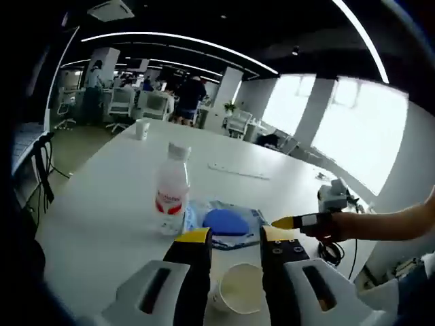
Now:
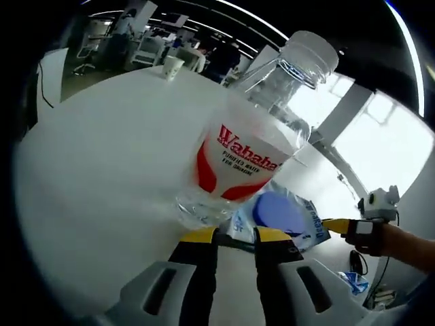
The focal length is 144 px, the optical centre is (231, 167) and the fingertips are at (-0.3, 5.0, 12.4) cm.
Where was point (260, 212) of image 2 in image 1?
[208, 223]
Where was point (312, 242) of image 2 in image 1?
[254, 238]
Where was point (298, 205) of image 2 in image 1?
[245, 214]
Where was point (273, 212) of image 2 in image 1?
[220, 222]
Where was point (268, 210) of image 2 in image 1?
[215, 221]
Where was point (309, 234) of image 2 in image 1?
[252, 233]
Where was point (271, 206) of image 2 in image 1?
[218, 219]
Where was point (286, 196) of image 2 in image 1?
[232, 210]
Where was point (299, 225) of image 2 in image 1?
[244, 228]
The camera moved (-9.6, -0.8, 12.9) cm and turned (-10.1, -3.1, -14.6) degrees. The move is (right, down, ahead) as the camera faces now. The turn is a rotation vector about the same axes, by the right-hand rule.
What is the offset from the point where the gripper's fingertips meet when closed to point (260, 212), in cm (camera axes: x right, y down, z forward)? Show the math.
In image 1: (208, 223)
Lens distortion: too large to triangulate
Depth by eye ≈ 17.9 cm
Right of the camera ≈ 3.8 cm
Down from the camera ≈ 5.8 cm
From the fingertips = (right, down, depth) − fingertips = (3.8, 5.8, 17.9) − (-0.3, 5.0, 12.4) = (4.1, 0.8, 5.5) cm
Between the fingers? no
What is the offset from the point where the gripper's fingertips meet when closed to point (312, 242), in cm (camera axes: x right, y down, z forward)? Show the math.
In image 1: (254, 238)
Lens distortion: too large to triangulate
Depth by eye ≈ 19.5 cm
Right of the camera ≈ 13.9 cm
Down from the camera ≈ 12.9 cm
From the fingertips = (right, down, depth) − fingertips = (13.9, 12.9, 19.5) − (-0.3, 5.0, 12.4) = (14.2, 7.9, 7.1) cm
Between the fingers? no
